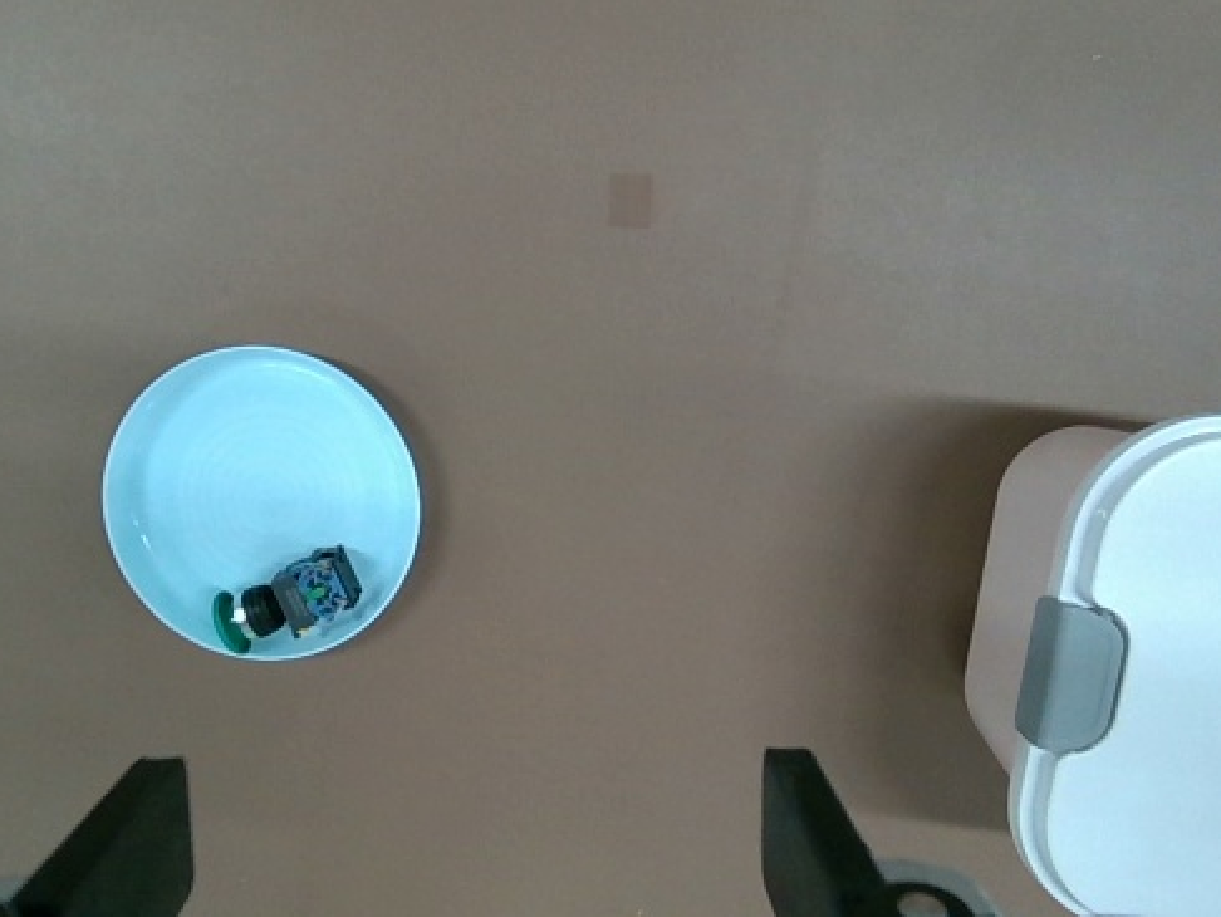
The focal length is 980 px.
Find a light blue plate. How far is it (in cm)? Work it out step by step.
Location: (252, 458)
Edges: (104, 503), (420, 503)
Apparent span = 420 - 104 = 316 px
Real span ≈ 18.7 cm
Depth = focal length × real span / apparent span = 980 × 18.7 / 316 = 58.0 cm
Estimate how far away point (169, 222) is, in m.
0.557
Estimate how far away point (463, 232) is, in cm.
54.9
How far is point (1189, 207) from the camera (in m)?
0.528
